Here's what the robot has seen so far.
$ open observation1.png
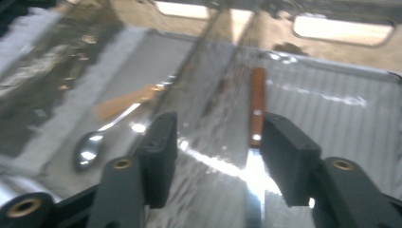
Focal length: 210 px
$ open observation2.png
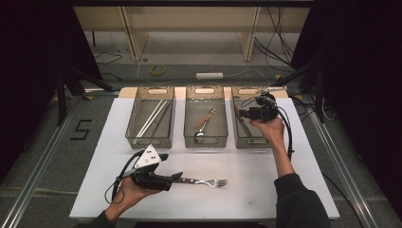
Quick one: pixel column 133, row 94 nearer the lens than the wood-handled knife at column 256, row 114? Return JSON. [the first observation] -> {"result": false}
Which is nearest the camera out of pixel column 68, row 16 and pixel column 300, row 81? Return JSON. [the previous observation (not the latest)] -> {"result": "pixel column 300, row 81"}
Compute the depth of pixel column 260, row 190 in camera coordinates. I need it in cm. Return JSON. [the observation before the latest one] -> {"result_cm": 18.6}
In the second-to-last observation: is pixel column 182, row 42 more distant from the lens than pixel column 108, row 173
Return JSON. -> {"result": true}
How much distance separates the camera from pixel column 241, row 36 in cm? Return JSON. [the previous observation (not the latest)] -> {"result_cm": 18.6}
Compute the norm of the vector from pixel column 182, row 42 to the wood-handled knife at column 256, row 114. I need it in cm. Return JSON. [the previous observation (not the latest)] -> {"result_cm": 16.8}
